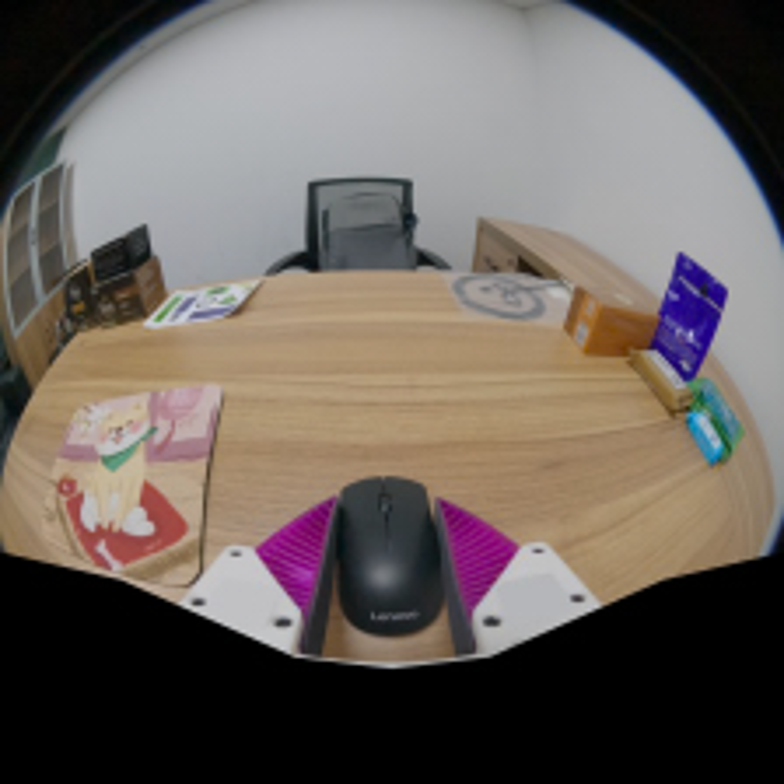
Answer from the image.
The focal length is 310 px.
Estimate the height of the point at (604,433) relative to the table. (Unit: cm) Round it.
about 0 centimetres
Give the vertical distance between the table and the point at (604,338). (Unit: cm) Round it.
about 3 centimetres
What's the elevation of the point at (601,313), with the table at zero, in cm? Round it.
about 6 centimetres
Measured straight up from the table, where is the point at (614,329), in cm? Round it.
about 4 centimetres
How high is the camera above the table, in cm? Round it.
about 20 centimetres
